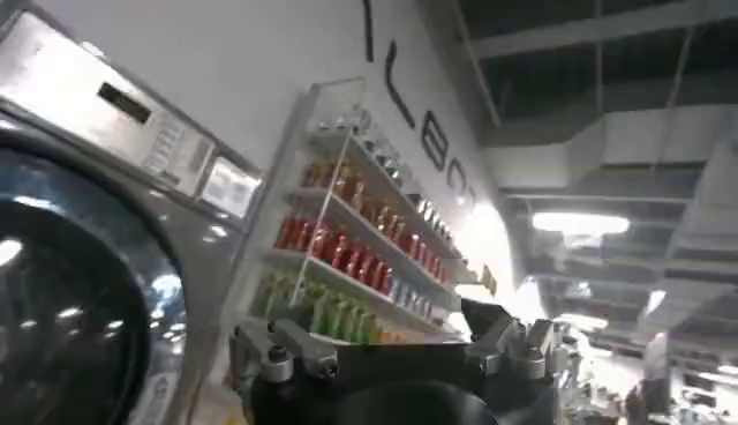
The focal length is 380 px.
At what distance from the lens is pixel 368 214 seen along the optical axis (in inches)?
92.12

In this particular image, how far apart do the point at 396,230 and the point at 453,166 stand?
6.426 ft

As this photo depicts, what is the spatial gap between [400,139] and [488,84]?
1.904 meters

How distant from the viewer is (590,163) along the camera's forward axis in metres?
4.776

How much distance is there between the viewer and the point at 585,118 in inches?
166.57

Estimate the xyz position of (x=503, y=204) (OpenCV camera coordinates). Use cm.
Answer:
(211.9, -24.7, 622.6)

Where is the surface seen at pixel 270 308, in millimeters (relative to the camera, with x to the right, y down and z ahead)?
(-511, 439, 1892)

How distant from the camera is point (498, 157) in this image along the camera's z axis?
16.540ft

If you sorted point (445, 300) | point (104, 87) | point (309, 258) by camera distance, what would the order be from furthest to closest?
point (445, 300) → point (309, 258) → point (104, 87)

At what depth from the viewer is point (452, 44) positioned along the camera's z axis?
13.342 feet

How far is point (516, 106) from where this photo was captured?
16.011 feet

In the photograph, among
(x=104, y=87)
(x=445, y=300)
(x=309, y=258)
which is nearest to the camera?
(x=104, y=87)

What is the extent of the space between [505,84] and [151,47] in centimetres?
439.2

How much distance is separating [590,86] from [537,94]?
0.603 metres

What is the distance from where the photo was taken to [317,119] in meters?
2.078

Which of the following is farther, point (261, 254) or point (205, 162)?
point (261, 254)

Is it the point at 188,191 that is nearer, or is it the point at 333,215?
the point at 188,191

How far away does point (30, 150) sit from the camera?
471 mm

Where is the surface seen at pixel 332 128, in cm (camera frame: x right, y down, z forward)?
(-21.0, -47.0, 197.1)

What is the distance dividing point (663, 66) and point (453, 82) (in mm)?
1997

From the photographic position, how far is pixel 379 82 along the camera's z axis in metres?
2.854

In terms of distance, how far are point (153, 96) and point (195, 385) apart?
19.86 inches
